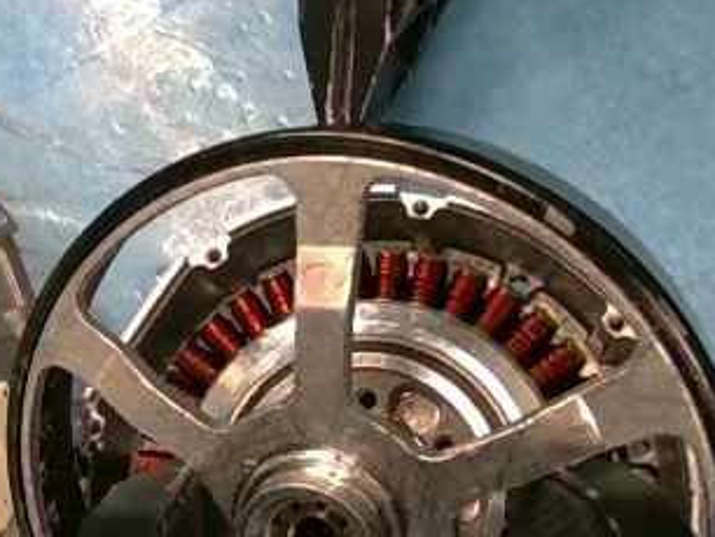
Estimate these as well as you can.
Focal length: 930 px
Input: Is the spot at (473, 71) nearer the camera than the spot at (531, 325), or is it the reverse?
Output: the spot at (531, 325)
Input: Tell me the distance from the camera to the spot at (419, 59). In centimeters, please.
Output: 18.9cm
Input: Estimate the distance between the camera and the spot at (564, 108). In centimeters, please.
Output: 18.4cm
